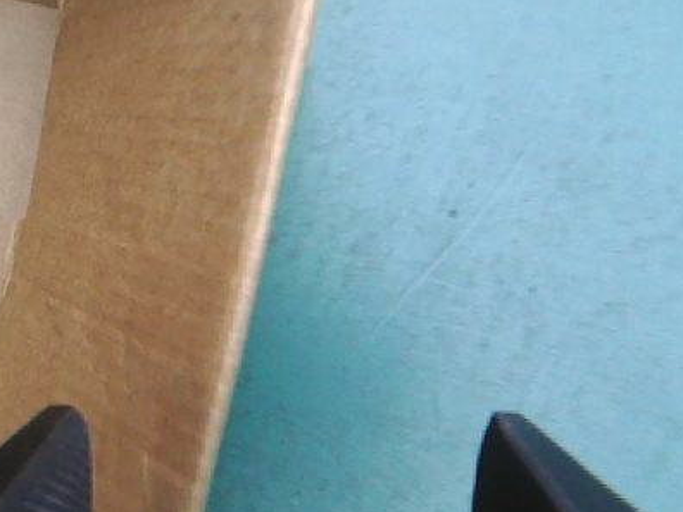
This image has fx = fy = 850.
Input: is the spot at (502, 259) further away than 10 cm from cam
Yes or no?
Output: yes
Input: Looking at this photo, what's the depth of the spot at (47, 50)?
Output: 23.0 cm, roughly.
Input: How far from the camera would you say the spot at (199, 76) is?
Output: Looks like 14.6 cm.
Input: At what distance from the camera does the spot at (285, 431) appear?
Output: Somewhere near 24.1 cm.
